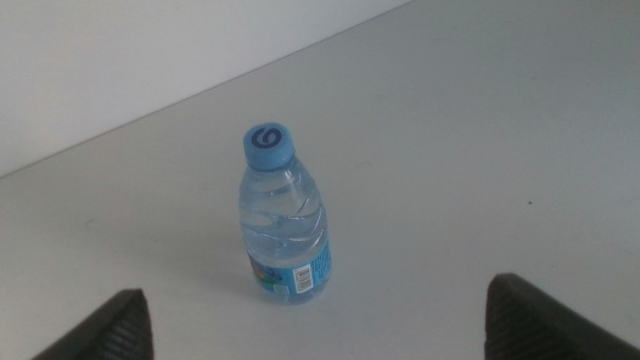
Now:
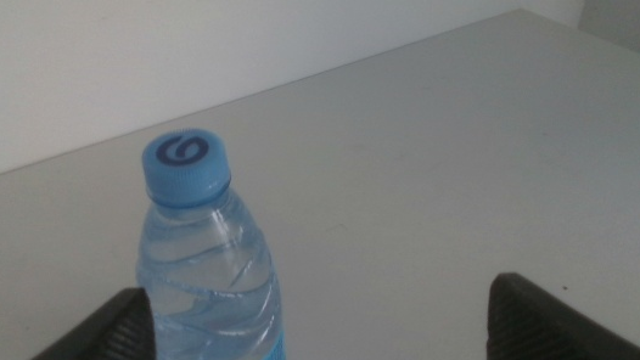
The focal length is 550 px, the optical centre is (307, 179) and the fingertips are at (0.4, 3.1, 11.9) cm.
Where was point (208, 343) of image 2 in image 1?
[284, 245]
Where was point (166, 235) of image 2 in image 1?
[257, 185]
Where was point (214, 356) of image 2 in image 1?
[287, 253]
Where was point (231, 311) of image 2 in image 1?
[297, 227]
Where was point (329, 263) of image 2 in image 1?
[361, 189]
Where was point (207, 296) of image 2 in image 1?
[281, 218]
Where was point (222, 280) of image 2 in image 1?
[291, 209]
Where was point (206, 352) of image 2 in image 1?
[282, 250]
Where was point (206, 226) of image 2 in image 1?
[281, 178]
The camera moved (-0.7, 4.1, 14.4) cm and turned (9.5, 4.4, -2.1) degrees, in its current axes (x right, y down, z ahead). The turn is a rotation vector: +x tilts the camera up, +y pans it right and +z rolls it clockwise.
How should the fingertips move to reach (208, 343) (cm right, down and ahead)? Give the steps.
In image 1: (284, 245)
Lens distortion: small, but there's too little parallax to triangulate reliably
Depth ≈ 24.9 cm
Right of the camera = (x - centre x) · depth / focal length = (208 - 307) · 24.9 / 550 = -4.5 cm
Down from the camera = (y - centre y) · depth / focal length = (343 - 179) · 24.9 / 550 = 7.4 cm
From the fingertips = (right, down, depth) - fingertips = (-4.5, 7.4, 24.9) - (0.4, 3.1, 11.9) = (-4.9, 4.3, 13.0) cm
Between the fingers? no
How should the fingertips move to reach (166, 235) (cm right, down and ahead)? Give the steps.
In image 1: (257, 185)
Lens distortion: small
With the camera's turn undone = (257, 185) rotated by (-9.5, -4.4, 2.1) degrees = (211, 275)
Shift in x = 211 - 166 = 45 px
Pixels from centre = 211 - 307 = -96 px
Depth = (focal length · move right - pixels from centre · move ahead) / shift = (550 · (-0.7) - (-96) · 14.4) / 45 = (-385 - (-1382.4)) / 45 = 997.4 / 45 = 22.2 cm
Right of the camera = (x - centre x) · depth / focal length = (166 - 307) · 22.2 / 550 = -5.7 cm
Down from the camera = (y - centre y) · depth / focal length = (235 - 179) · 22.2 / 550 = 2.3 cm
From the fingertips = (right, down, depth) - fingertips = (-5.7, 2.3, 22.2) - (0.4, 3.1, 11.9) = (-6.1, -0.8, 10.3) cm
Between the fingers? no
